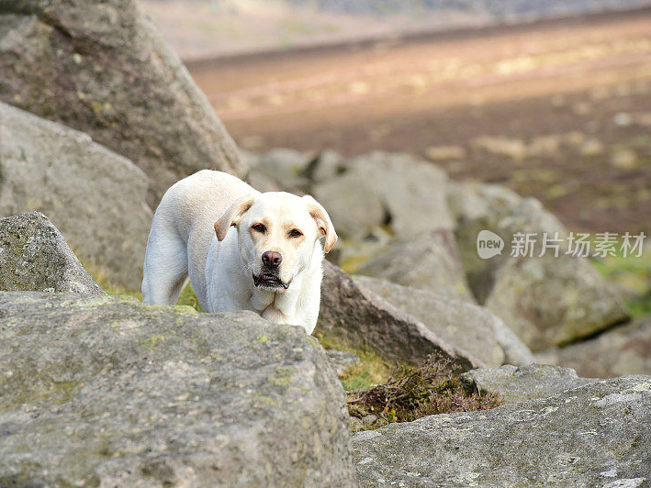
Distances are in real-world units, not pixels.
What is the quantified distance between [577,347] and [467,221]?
5170mm

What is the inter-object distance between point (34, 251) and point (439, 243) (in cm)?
960

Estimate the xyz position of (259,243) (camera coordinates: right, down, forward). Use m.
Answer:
(-0.47, 0.00, 5.45)

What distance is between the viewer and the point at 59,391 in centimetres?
365

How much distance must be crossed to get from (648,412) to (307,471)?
7.61ft

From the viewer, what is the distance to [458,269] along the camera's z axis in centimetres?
1424

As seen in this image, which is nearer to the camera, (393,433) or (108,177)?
(393,433)

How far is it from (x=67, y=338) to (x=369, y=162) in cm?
2005

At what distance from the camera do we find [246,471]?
10.8 ft

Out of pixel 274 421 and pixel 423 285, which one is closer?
pixel 274 421

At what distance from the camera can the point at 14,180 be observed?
9.51 metres

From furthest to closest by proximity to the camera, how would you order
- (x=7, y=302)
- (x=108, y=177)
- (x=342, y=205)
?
1. (x=342, y=205)
2. (x=108, y=177)
3. (x=7, y=302)

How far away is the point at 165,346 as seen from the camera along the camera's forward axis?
12.8 feet

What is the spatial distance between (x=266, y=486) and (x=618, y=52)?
84.5 meters

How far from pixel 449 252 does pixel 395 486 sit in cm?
1078

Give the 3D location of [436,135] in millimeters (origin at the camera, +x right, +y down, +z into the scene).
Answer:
(6111, -5987, 42011)

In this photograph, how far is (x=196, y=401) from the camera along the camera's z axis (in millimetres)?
3543

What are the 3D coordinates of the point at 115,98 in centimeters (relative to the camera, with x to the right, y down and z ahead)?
(-311, -216, 1123)

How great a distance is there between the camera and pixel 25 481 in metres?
3.12

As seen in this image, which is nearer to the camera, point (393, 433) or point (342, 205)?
point (393, 433)

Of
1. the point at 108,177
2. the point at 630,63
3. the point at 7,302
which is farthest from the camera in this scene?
the point at 630,63

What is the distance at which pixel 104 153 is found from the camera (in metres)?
10.2

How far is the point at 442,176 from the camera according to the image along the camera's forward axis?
78.8 feet
